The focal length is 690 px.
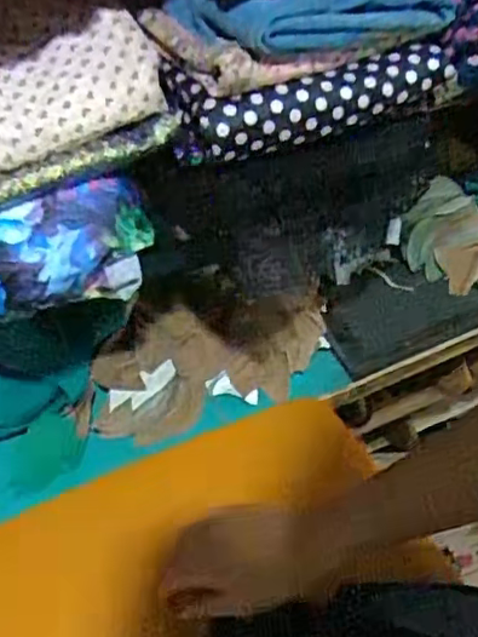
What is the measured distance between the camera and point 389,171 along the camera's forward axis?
2.345 ft

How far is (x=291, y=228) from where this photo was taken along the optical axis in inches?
28.42

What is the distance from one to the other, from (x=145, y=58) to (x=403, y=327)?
42.5 centimetres

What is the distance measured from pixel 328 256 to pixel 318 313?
0.246ft

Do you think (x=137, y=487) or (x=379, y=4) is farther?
(x=137, y=487)

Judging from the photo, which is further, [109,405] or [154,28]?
[109,405]

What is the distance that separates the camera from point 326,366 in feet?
2.628

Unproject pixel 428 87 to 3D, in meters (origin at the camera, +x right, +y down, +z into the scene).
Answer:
(0.168, -0.201, 0.604)

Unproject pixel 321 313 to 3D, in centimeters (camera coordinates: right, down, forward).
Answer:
(10.1, -0.6, 83.1)

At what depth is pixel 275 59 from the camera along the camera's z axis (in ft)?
1.756

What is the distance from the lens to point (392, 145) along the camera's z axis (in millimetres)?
673

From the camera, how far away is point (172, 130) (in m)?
0.581

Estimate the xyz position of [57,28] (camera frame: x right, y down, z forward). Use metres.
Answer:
(-0.145, -0.234, 0.595)

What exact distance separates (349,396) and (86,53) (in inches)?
17.80

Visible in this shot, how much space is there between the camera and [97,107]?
561 millimetres

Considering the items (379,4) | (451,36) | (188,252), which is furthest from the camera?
(188,252)

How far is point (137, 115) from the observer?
0.578m

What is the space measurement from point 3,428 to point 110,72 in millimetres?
421

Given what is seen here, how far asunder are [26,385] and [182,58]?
42.2 centimetres

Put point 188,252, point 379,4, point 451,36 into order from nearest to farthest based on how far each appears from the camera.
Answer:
point 379,4 < point 451,36 < point 188,252

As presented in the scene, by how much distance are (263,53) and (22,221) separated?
0.229 metres

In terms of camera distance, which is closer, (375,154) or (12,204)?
(12,204)

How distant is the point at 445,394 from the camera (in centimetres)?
103.1
